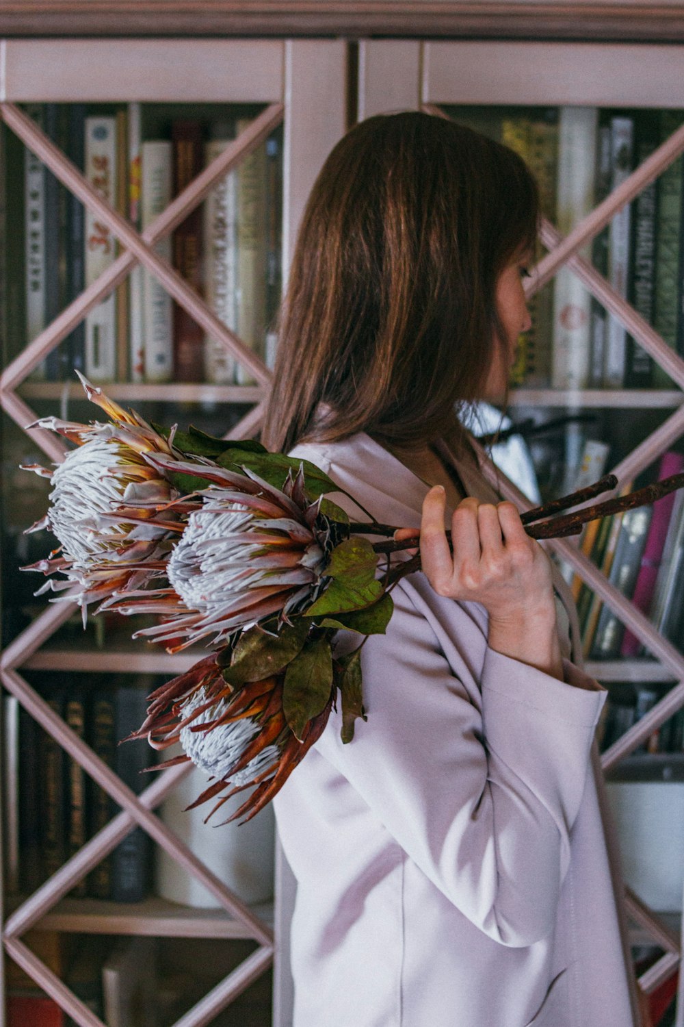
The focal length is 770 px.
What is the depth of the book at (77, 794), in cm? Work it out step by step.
Opposite edges: (75, 693), (77, 896)
True span ≈ 26.6 cm
Span in pixels = √((77 - 75)² + (896 - 693)²) = 203 px
Depth = focal length × true span / span in pixels = 770 × 26.6 / 203 = 100.9 cm
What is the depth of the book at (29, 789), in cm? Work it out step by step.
Opposite edges: (30, 716), (29, 894)
True span ≈ 23.4 cm
Span in pixels = √((30 - 29)² + (894 - 716)²) = 178 px
Depth = focal length × true span / span in pixels = 770 × 23.4 / 178 = 101.2 cm
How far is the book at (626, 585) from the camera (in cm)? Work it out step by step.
Opposite edges: (639, 508), (604, 659)
True span ≈ 20.3 cm
Span in pixels = √((639 - 604)² + (659 - 508)²) = 155 px
Depth = focal length × true span / span in pixels = 770 × 20.3 / 155 = 100.8 cm
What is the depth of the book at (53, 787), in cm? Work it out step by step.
Opposite edges: (50, 697), (54, 873)
True span ≈ 23.1 cm
Span in pixels = √((54 - 50)² + (873 - 697)²) = 176 px
Depth = focal length × true span / span in pixels = 770 × 23.1 / 176 = 101.1 cm
